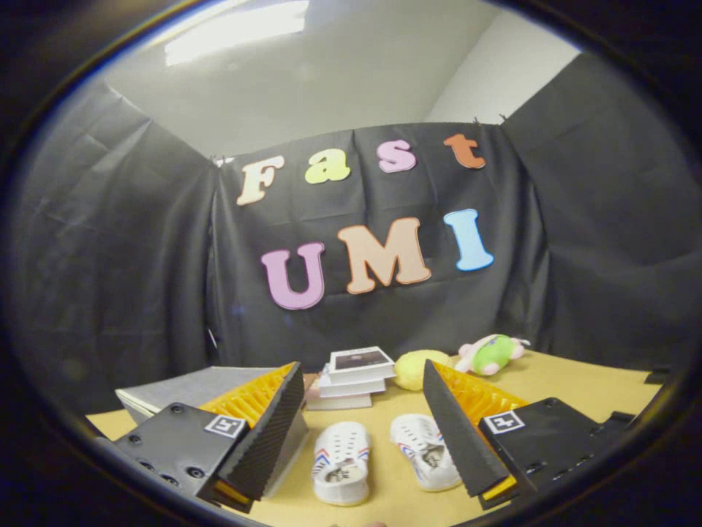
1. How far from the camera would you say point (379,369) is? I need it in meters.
Measured from the camera, point (379,369) is 0.516 m away.
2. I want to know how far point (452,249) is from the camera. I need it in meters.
The estimated depth of point (452,249) from the camera is 0.917 m.
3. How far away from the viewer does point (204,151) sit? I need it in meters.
From the lens, point (204,151) is about 1.090 m away.
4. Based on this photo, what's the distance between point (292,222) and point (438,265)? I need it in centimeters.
The vector from point (292,222) to point (438,265) has a length of 64.3 cm.
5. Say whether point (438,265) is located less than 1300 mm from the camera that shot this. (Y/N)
Y
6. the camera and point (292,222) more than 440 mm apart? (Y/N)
Y
